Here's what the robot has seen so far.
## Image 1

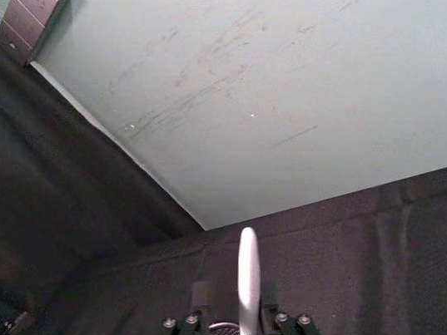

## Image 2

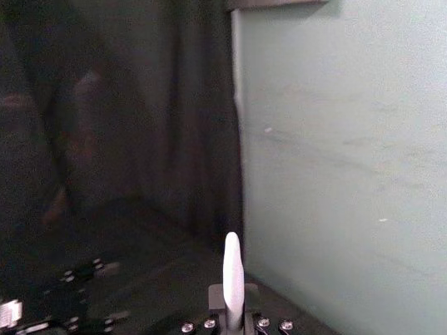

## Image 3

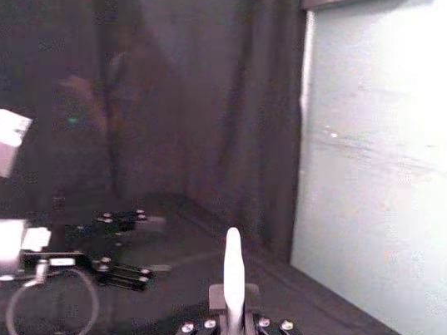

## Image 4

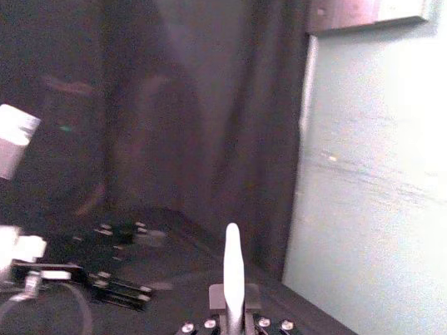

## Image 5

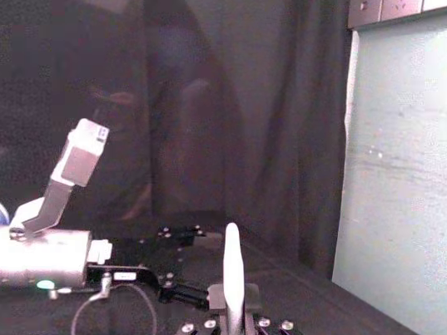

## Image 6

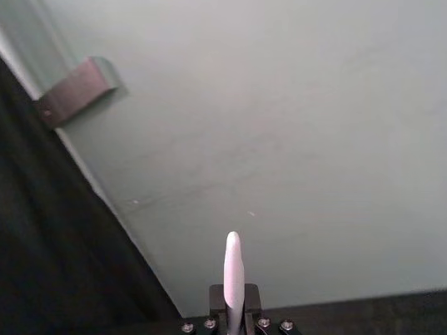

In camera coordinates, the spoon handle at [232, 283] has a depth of fifteen centimetres.
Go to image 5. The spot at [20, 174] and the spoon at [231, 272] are seventy-one centimetres apart.
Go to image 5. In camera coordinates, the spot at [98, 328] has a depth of forty centimetres.
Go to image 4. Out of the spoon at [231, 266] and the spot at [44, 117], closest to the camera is the spoon at [231, 266].
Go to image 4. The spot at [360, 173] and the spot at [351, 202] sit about eight centimetres from each other.
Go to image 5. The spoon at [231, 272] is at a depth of fifteen centimetres.
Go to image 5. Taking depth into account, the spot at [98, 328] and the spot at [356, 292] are seventy-one centimetres apart.
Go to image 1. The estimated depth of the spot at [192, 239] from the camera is fifty-seven centimetres.
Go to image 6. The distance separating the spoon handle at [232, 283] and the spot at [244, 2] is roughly sixty-four centimetres.
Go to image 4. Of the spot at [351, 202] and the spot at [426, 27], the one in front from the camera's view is the spot at [426, 27].
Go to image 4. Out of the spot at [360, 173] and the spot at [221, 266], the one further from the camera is the spot at [360, 173].
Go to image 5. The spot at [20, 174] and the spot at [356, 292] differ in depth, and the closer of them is the spot at [20, 174].
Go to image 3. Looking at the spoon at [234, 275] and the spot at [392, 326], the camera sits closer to the spoon at [234, 275].
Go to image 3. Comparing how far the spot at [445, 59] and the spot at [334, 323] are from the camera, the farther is the spot at [445, 59].
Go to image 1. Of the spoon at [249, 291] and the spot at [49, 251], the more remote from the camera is the spot at [49, 251].
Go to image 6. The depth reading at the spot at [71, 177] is ninety-four centimetres.
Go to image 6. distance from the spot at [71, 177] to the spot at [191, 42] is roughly fifty-three centimetres
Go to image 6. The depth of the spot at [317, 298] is eighty-eight centimetres.
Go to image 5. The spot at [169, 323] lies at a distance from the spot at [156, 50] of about fifty-eight centimetres.
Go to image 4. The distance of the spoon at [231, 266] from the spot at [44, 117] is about sixty-eight centimetres.
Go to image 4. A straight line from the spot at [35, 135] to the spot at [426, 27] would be eighty-two centimetres long.
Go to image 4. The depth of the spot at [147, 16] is seventy-three centimetres.
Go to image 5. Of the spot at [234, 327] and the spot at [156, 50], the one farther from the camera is the spot at [156, 50].
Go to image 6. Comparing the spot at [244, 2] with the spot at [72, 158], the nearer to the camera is the spot at [244, 2].
